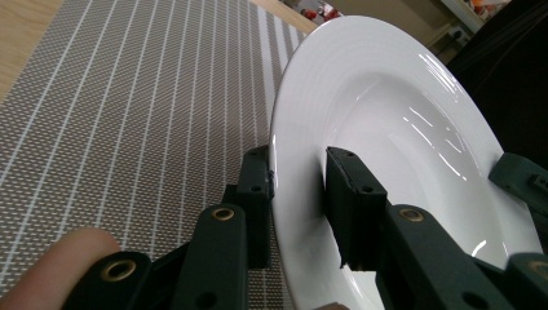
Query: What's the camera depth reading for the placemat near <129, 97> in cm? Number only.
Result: 17
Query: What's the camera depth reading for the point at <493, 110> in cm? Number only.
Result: 124
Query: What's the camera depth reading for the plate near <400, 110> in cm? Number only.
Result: 19
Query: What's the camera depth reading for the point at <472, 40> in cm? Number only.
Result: 138
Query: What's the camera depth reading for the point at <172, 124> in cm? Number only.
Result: 18
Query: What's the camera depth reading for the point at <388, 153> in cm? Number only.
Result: 18
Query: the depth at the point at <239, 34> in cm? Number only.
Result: 27
